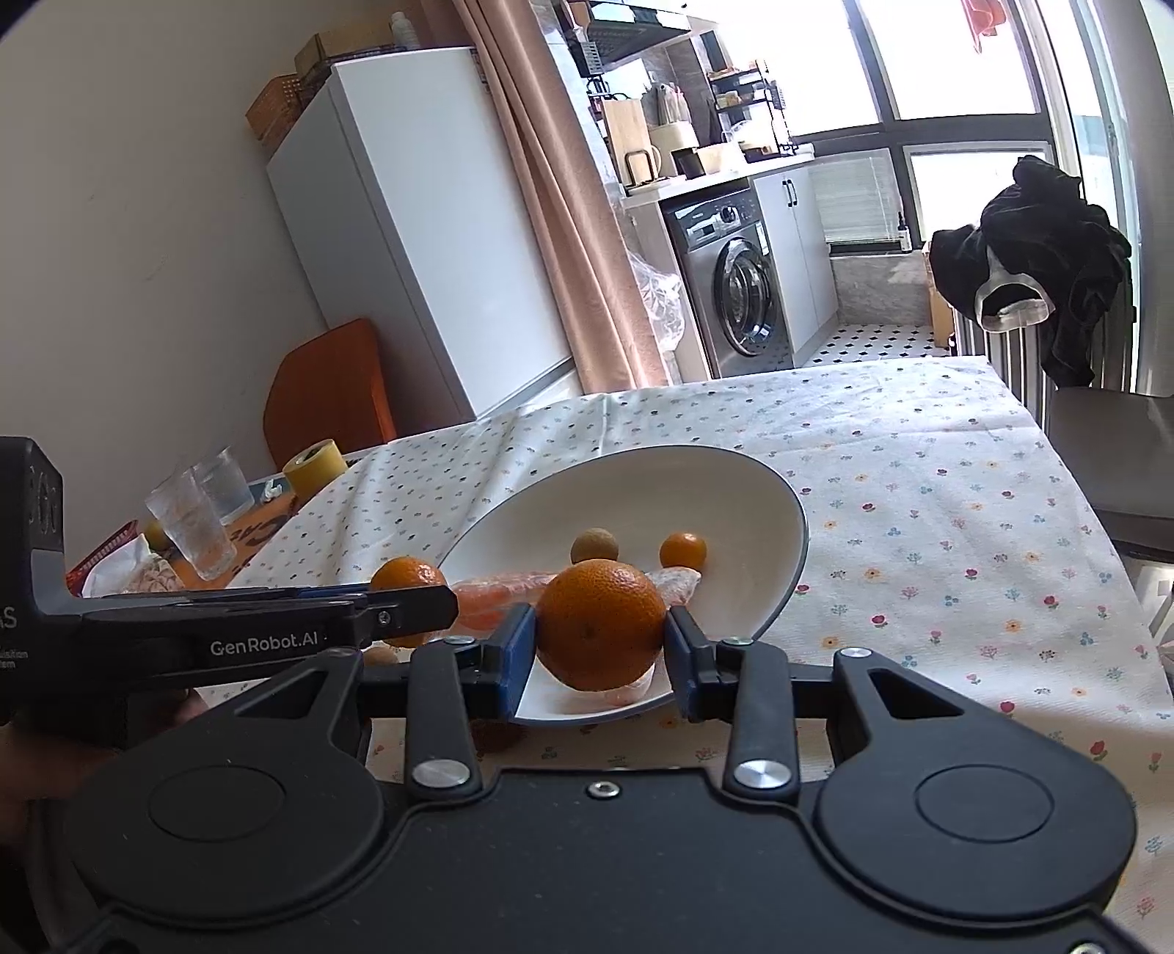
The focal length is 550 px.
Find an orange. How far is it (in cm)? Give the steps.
Location: (601, 614)
Opposite edges: (601, 559), (601, 690)
Size in the image = 690 - 559 = 131 px
Actual size ≈ 3.1 cm
Distance from the camera = focal length × actual size / size in the image = 550 × 3.1 / 131 = 13.0 cm
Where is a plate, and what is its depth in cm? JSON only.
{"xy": [646, 494], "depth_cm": 33.9}
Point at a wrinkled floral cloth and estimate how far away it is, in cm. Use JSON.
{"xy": [960, 555], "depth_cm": 23.1}
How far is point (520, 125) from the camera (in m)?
1.072
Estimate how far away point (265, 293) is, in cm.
120.0
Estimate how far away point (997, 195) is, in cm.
79.1
